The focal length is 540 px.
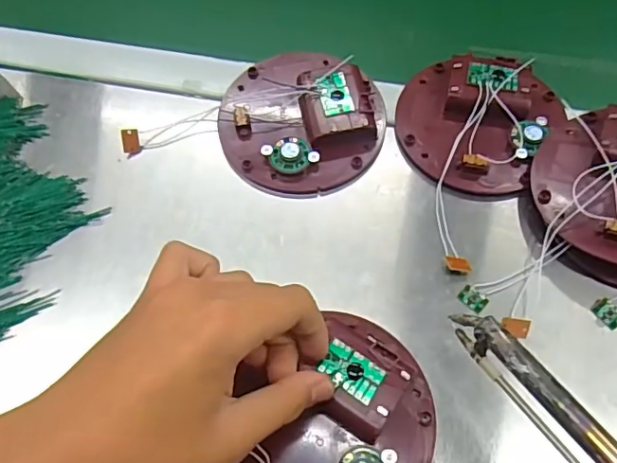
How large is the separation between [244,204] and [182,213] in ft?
0.144

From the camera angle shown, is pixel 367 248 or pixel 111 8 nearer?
pixel 367 248

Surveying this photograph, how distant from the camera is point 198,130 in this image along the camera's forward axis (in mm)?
403

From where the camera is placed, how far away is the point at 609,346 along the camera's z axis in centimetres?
32.9

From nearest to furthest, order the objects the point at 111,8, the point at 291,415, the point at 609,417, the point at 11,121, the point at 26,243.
the point at 291,415, the point at 609,417, the point at 26,243, the point at 11,121, the point at 111,8

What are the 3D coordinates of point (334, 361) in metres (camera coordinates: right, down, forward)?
(0.014, 0.073, 0.305)

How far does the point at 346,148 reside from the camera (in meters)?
0.388

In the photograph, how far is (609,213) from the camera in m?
0.332

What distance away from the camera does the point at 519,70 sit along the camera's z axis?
395mm

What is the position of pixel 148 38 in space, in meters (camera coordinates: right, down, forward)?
(-0.390, -0.471, 1.316)

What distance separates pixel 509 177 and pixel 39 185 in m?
0.334

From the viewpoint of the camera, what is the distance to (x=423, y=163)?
15.12 inches

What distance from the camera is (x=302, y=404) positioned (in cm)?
27.3

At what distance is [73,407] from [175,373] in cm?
4.3

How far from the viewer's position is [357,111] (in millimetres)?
383

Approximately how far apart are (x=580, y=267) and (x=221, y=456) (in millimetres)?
248

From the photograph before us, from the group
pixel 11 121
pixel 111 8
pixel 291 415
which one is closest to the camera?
pixel 291 415

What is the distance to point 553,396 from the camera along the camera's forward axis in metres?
0.231

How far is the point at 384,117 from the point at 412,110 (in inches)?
0.88

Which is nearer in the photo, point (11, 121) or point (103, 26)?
point (11, 121)

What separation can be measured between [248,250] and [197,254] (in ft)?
0.224

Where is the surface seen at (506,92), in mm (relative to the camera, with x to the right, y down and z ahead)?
(141, -99, 387)

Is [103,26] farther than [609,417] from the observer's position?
Yes
